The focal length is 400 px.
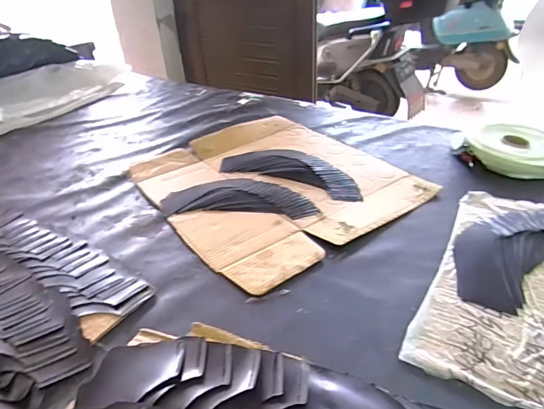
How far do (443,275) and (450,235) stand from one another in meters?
0.086

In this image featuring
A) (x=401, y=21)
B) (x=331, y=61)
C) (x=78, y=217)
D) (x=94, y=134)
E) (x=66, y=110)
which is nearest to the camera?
(x=78, y=217)

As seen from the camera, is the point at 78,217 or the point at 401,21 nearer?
the point at 78,217

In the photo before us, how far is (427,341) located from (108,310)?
372 millimetres

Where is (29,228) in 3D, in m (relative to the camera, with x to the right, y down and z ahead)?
(-0.395, 0.039, 0.651)

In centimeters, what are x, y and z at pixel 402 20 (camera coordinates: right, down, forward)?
(72.1, -101.8, 221.4)

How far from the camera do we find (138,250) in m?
0.592

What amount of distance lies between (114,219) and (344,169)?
16.58 inches

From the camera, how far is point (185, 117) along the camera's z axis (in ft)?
3.401

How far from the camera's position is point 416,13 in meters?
2.151

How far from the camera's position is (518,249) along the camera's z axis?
1.700 ft

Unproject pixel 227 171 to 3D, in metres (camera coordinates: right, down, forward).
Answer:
(-0.088, -0.066, 0.786)

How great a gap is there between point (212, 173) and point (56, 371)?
0.442 meters

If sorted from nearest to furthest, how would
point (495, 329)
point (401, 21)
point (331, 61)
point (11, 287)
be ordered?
point (495, 329) < point (11, 287) < point (401, 21) < point (331, 61)

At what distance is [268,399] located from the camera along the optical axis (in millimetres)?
369

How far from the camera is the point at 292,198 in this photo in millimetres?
676

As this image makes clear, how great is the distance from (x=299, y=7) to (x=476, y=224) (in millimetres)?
1764

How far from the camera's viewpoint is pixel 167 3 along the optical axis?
7.687ft

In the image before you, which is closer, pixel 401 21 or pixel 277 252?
pixel 277 252

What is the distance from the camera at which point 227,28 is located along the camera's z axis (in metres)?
2.283

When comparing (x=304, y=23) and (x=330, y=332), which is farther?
(x=304, y=23)

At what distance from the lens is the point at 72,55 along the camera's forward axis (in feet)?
4.298

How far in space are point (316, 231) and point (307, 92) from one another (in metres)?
1.700
